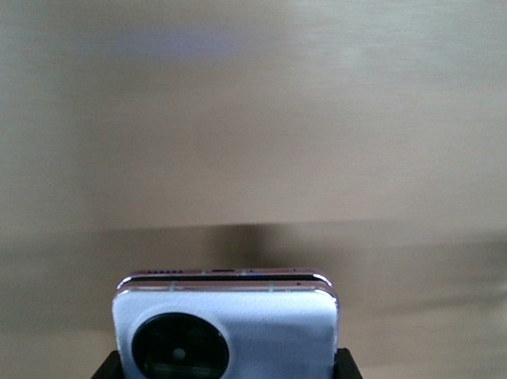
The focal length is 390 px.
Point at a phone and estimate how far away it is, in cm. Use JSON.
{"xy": [228, 360], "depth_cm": 13.0}
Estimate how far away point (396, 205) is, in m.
0.17
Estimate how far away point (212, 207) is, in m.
0.17
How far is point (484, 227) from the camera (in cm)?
17.8
